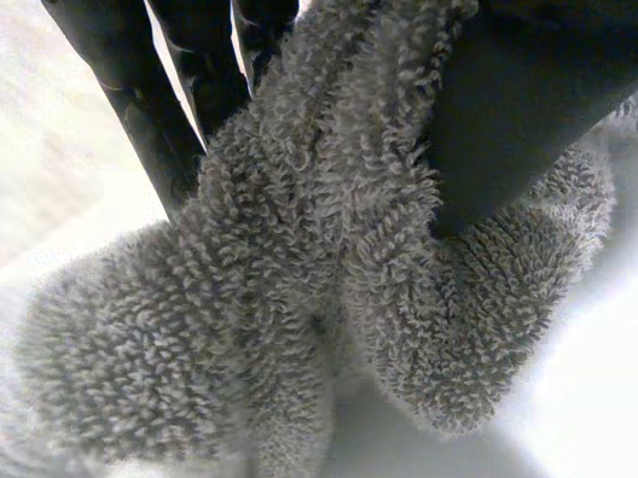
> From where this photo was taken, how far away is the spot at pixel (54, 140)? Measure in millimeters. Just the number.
618
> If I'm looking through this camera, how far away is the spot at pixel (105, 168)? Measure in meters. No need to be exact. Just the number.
0.65
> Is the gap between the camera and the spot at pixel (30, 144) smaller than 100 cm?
yes
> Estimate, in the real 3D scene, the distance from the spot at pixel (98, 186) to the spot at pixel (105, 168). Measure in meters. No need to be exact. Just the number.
0.03
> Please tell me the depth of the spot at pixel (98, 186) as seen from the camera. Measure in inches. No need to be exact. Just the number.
26
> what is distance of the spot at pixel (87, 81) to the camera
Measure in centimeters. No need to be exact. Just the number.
62
